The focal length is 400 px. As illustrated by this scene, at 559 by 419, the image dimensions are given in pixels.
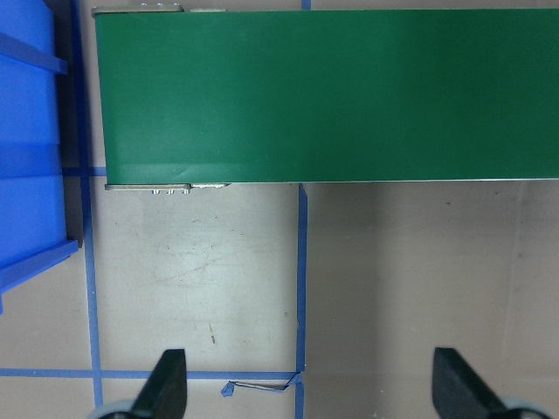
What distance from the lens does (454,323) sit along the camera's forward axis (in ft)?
1.544

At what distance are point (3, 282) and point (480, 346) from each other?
19.44 inches

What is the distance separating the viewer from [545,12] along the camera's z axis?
356mm

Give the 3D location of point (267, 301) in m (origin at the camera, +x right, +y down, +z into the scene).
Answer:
(-0.016, 0.104, 0.467)

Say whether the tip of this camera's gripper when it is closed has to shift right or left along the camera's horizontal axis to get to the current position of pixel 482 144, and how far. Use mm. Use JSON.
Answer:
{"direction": "right", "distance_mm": 172}

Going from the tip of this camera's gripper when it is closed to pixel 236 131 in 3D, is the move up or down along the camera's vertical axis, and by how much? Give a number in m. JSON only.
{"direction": "up", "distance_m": 0.131}

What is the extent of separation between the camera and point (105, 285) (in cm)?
46.5

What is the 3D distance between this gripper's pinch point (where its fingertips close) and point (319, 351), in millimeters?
335

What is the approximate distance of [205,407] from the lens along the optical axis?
486 millimetres

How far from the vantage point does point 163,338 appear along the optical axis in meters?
0.475

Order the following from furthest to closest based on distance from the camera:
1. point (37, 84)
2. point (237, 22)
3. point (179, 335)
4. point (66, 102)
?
point (179, 335) → point (66, 102) → point (37, 84) → point (237, 22)

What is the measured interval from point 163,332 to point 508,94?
0.437 meters

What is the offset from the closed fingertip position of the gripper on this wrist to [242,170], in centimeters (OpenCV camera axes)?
(-4.9, -9.5, 21.5)

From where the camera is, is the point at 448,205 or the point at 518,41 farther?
the point at 448,205

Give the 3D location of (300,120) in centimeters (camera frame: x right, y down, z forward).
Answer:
(1.7, -8.3, 37.0)

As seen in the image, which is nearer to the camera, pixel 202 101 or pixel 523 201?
pixel 202 101

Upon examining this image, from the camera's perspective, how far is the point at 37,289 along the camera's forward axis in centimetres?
46.5

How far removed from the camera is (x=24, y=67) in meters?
0.366

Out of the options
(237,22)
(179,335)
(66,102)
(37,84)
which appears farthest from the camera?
(179,335)

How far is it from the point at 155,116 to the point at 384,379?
0.388m

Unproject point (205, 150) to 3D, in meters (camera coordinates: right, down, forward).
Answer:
(-0.070, -0.056, 0.373)

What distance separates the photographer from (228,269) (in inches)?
18.19

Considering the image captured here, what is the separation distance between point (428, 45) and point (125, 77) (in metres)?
0.272

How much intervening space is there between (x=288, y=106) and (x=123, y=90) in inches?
5.89

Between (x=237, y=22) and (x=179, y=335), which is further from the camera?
(x=179, y=335)

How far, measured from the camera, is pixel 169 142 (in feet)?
1.221

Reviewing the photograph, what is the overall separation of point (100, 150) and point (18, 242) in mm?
129
